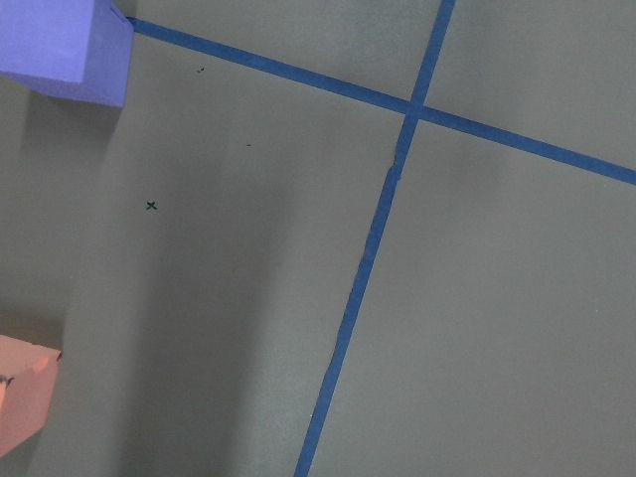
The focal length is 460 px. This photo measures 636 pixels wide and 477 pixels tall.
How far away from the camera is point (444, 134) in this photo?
0.340 m

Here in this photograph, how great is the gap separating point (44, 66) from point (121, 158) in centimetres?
8.0

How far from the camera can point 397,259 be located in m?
0.343

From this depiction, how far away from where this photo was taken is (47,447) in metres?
0.345

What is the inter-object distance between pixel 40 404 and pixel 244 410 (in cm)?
14.6

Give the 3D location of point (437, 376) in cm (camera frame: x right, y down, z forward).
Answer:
(8.9, 10.5, 34.7)

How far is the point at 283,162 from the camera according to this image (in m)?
0.340

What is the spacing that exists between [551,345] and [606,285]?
0.061 metres

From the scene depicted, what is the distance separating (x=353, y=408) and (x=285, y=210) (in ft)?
0.519

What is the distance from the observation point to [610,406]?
1.147 ft

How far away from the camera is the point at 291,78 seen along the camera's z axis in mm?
338

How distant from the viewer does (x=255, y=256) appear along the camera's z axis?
34.2cm

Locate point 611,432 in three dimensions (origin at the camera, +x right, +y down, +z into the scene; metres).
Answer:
(0.224, 0.150, 0.350)

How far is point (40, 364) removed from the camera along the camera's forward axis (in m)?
0.319

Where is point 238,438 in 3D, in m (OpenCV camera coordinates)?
(-0.061, 0.152, 0.347)

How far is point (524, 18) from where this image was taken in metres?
0.338

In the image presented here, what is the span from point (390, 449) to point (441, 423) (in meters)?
0.044

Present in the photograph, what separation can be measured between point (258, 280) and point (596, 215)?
0.258 metres
